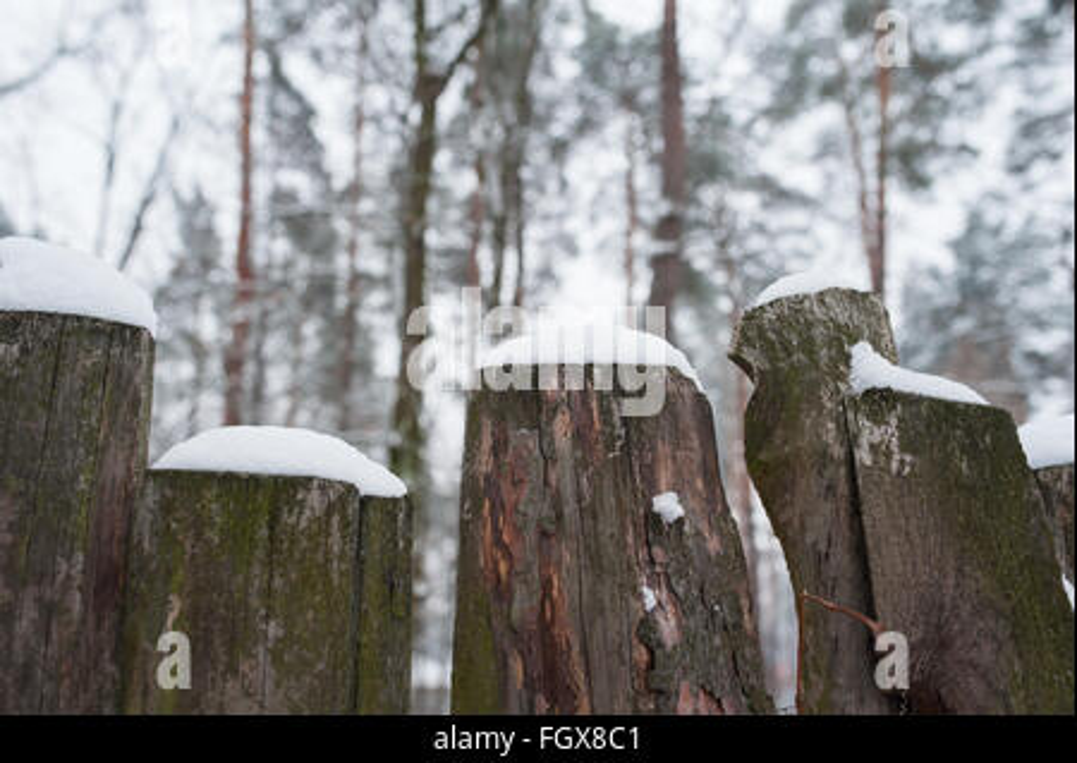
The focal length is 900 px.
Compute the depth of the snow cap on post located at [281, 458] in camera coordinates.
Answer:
558 mm
